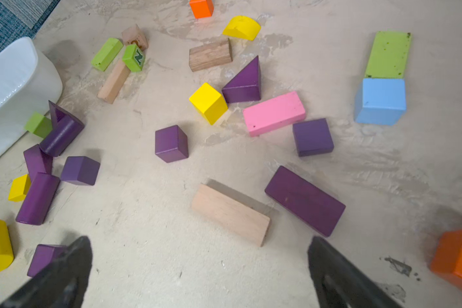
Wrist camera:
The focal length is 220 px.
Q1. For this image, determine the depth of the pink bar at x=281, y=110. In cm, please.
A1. 23.5 centimeters

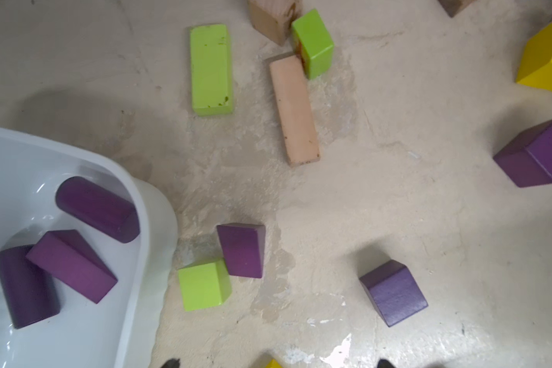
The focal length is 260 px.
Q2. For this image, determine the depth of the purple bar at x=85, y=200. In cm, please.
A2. 19.8 centimeters

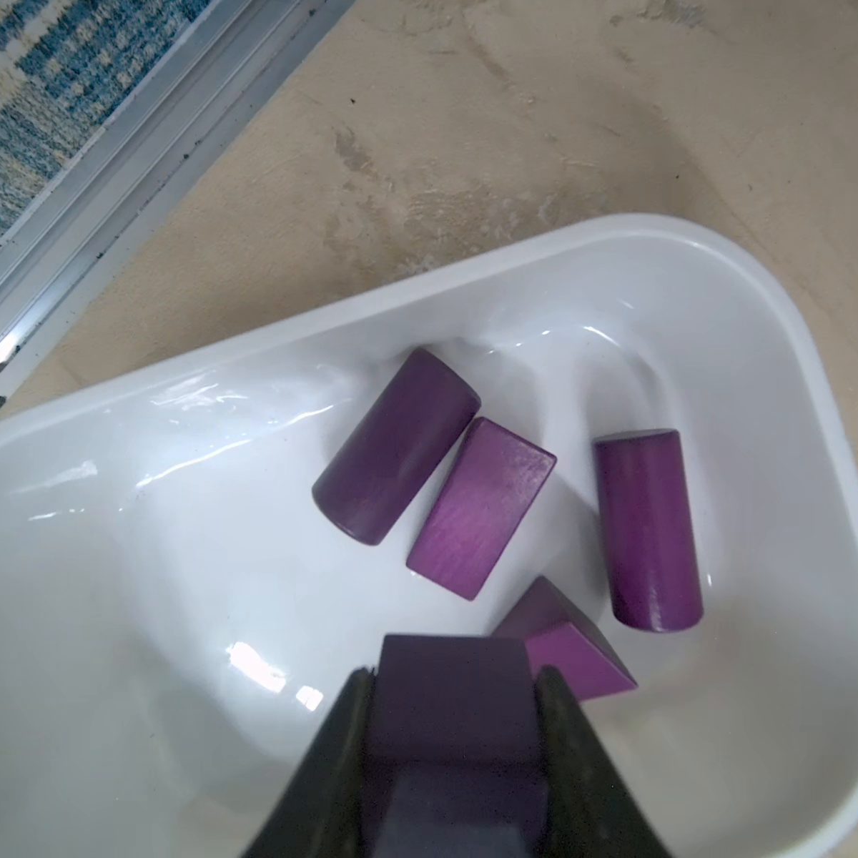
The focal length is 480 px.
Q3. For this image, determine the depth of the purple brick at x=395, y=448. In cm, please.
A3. 15.3 centimeters

